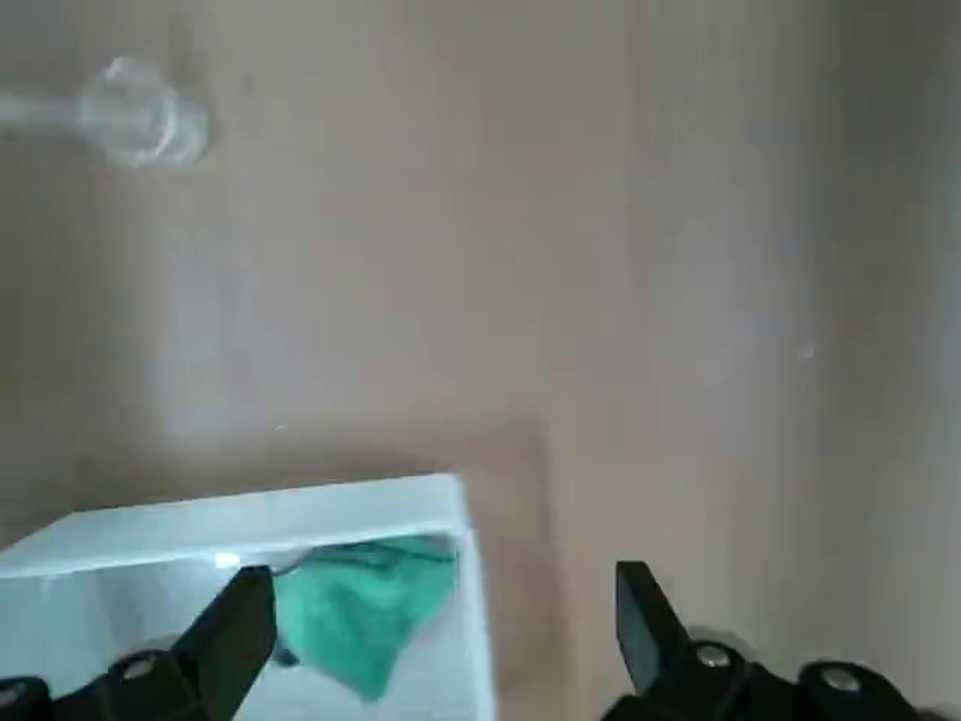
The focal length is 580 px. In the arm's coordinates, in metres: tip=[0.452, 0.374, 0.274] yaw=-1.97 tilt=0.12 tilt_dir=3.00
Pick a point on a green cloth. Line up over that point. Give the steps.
Green cloth: pixel (355, 601)
Going straight down, the gripper lands at: (460, 353)
Offset right in the picture ≈ -0.076 m
Offset up in the picture ≈ -0.163 m
Picture right, in the arm's axes = (cos(yaw), sin(yaw)) = (cos(-1.97), sin(-1.97)) = (-0.389, -0.921)
Picture up, in the arm's axes = (-sin(yaw), cos(yaw)) = (0.921, -0.389)
Move = offset right × picture right + offset up × picture up = -0.076 × (-0.389, -0.921) + (-0.163) × (0.921, -0.389) = (-0.121, 0.133) m
Goal = tip + move = (0.452, 0.374) + (-0.121, 0.133) = (0.331, 0.507) m
Length of the move = √((-0.121)² + 0.133²) = 0.180 m
Lined up before the move (within 0.02 m)? 0.180 ≥ 0.02, so no
